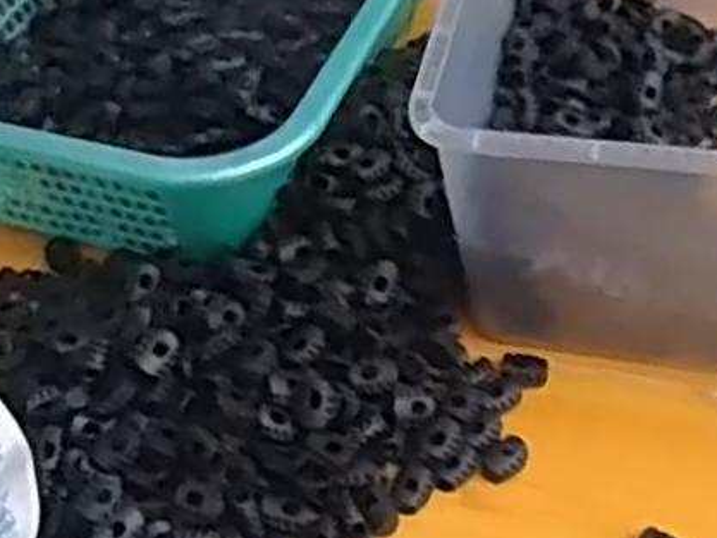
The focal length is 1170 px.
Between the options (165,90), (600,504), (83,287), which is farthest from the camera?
(165,90)

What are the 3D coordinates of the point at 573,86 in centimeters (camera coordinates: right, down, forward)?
(11.4, -9.6, 64.0)

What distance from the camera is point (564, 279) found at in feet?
1.699

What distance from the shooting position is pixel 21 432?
0.517m

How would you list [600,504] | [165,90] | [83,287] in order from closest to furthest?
1. [600,504]
2. [83,287]
3. [165,90]

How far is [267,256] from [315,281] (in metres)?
0.029

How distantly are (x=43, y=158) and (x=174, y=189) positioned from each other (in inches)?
2.85

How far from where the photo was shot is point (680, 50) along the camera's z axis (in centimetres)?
67.8

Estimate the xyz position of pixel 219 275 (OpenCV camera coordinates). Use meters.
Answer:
(-0.065, 0.003, 0.544)

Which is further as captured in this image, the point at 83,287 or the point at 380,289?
the point at 83,287

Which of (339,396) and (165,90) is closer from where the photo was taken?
(339,396)

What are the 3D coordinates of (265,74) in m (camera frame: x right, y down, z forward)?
(-0.053, -0.109, 0.668)

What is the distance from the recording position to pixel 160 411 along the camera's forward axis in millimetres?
504

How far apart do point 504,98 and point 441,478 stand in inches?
8.11

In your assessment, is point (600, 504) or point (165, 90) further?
point (165, 90)

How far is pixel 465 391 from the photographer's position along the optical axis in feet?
1.758

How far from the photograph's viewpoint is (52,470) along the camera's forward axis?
50.8 centimetres

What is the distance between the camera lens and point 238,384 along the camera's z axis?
507 millimetres

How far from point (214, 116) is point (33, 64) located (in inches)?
5.58

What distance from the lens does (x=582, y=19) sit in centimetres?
65.7

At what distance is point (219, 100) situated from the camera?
25.80 inches

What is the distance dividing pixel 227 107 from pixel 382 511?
26.1 centimetres

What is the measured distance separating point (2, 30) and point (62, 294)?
227mm
